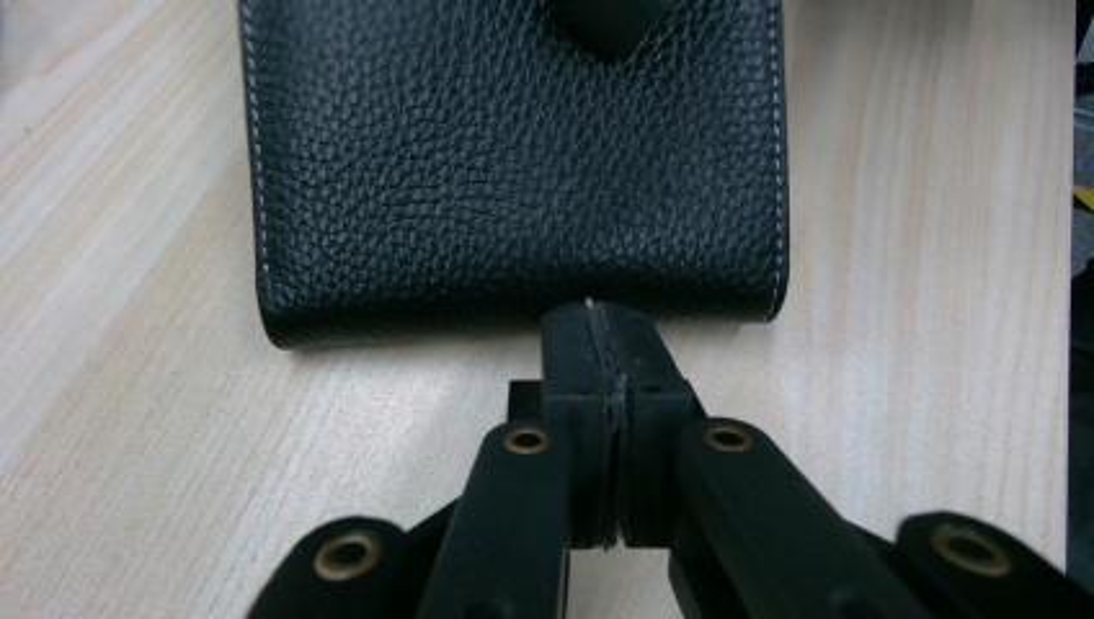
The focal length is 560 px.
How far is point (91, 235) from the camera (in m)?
0.123
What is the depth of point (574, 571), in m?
0.101
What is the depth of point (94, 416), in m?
0.108
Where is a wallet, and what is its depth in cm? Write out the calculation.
Location: (499, 174)
Opposite edges: (252, 174), (786, 153)
Span in the image = √((786 − 252)² + (174 − 153)²) = 534 px
Physical span ≈ 10.1 cm
Distance = focal length × physical span / span in the image = 560 × 10.1 / 534 = 10.6 cm
